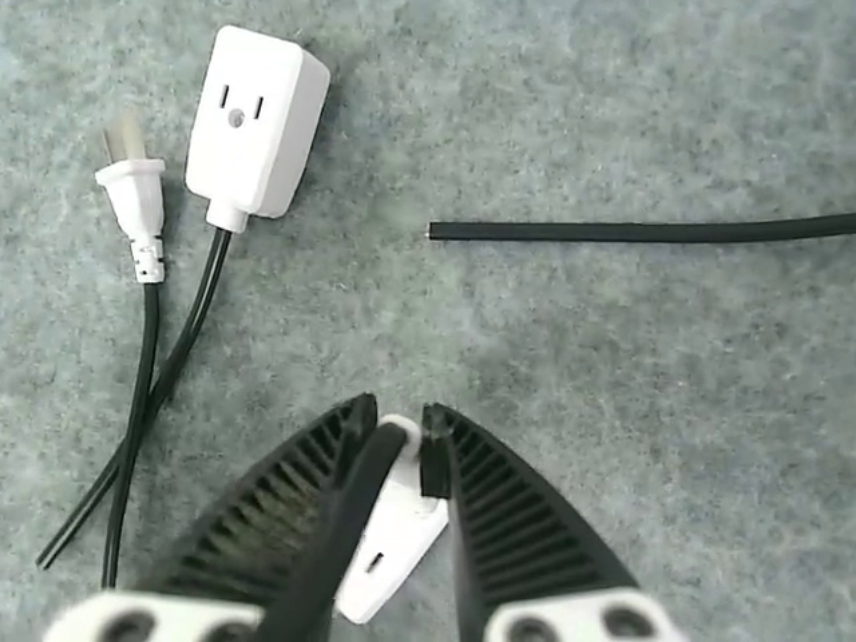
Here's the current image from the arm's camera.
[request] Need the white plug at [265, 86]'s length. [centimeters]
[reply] Best guess, 6.0cm.
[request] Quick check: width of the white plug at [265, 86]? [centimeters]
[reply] Best guess: 3.6cm.
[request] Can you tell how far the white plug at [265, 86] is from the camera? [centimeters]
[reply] Depth: 18.4cm.
